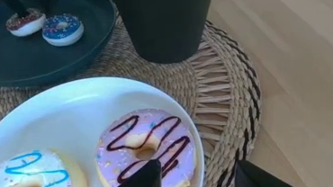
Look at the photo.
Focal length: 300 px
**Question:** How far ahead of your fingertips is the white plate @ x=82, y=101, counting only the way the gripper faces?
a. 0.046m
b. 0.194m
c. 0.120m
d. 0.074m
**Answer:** b

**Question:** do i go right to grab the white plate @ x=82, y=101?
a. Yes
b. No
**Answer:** b

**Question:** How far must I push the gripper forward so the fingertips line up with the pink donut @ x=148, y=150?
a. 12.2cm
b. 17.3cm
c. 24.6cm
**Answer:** a

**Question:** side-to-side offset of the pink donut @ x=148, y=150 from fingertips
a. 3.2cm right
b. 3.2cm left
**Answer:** b

